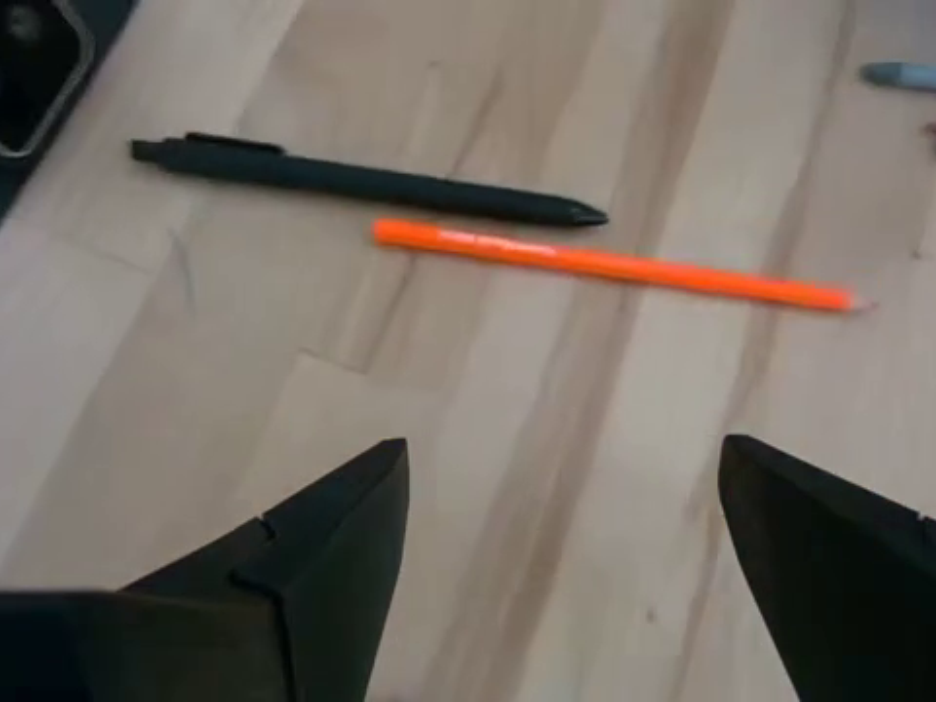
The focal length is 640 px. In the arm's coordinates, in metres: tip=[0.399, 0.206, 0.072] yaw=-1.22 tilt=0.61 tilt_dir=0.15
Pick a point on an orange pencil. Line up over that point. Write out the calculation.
Orange pencil: at (607, 262)
Spot straight below the gripper: (501, 480)
Gap right in the picture ≈ 0.034 m
Gap up in the picture ≈ 0.069 m
Picture right, in the arm's axes = (cos(yaw), sin(yaw)) = (cos(-1.22), sin(-1.22)) = (0.344, -0.939)
Picture up, in the arm's axes = (-sin(yaw), cos(yaw)) = (0.939, 0.344)
Move = gap right × picture right + gap up × picture up = 0.034 × (0.344, -0.939) + 0.069 × (0.939, 0.344) = (0.076, -0.008) m
Goal = tip + move = (0.399, 0.206) + (0.076, -0.008) = (0.475, 0.198) m
Distance to move = √(0.076² + (-0.008)²) = 0.076 m
Lined up before moving (within 0.02 m)? 0.076 ≥ 0.02, so no
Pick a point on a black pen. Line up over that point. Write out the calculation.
Black pen: at (363, 180)
Spot straight below the gripper: (501, 480)
Gap right in the picture ≈ -0.044 m
Gap up in the picture ≈ 0.089 m
Picture right, in the arm's axes = (cos(yaw), sin(yaw)) = (cos(-1.22), sin(-1.22)) = (0.344, -0.939)
Picture up, in the arm's axes = (-sin(yaw), cos(yaw)) = (0.939, 0.344)
Move = gap right × picture right + gap up × picture up = -0.044 × (0.344, -0.939) + 0.089 × (0.939, 0.344) = (0.068, 0.072) m
Goal = tip + move = (0.399, 0.206) + (0.068, 0.072) = (0.467, 0.278) m
Distance to move = √(0.068² + 0.072²) = 0.099 m
Lined up before moving (within 0.02 m)? 0.099 ≥ 0.02, so no
